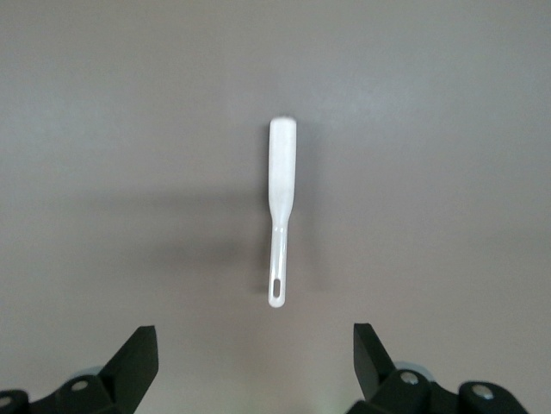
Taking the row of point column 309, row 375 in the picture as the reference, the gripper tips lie above it.
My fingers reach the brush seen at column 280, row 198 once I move 2 centimeters to the right, 3 centimeters up and 35 centimeters forward.
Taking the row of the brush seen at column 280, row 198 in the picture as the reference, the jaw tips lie below it.
